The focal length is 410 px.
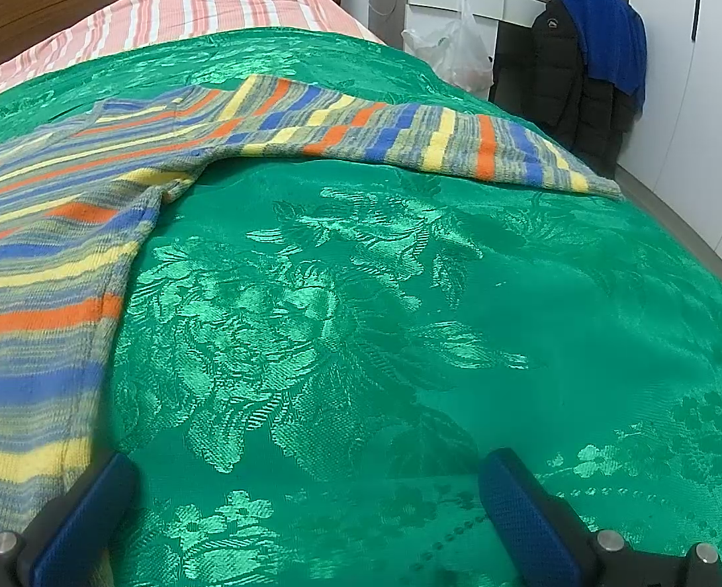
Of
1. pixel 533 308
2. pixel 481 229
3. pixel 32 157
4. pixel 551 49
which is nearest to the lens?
pixel 533 308

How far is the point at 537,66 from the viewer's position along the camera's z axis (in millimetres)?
1399

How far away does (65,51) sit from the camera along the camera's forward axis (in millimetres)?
991

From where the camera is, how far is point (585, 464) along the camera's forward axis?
0.328ft

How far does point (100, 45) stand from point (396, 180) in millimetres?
1388

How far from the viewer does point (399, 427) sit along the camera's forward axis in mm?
105

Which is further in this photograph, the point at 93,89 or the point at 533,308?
the point at 93,89

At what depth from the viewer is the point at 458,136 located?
0.229 metres

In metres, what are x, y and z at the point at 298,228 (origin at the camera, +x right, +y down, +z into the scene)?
(-0.025, -0.026, 0.163)

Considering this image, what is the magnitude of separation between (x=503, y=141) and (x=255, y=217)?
17.2 centimetres

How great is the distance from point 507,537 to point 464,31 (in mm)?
1691

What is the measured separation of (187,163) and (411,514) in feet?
0.636

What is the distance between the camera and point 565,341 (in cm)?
12.9

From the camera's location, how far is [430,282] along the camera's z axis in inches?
5.64

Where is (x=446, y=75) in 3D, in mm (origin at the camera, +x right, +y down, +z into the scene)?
(353, -851, 1417)

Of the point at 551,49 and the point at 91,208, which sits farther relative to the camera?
the point at 551,49

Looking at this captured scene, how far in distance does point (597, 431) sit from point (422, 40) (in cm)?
157.8

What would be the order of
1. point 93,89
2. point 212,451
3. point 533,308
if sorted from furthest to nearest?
point 93,89 > point 533,308 > point 212,451

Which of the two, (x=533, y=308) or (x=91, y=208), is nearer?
(x=533, y=308)

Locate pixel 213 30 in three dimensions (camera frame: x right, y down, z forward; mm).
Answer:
(-420, -837, 1024)

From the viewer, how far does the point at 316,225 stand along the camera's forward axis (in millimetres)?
165

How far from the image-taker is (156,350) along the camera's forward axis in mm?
114

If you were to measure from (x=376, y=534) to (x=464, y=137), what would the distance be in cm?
21.4
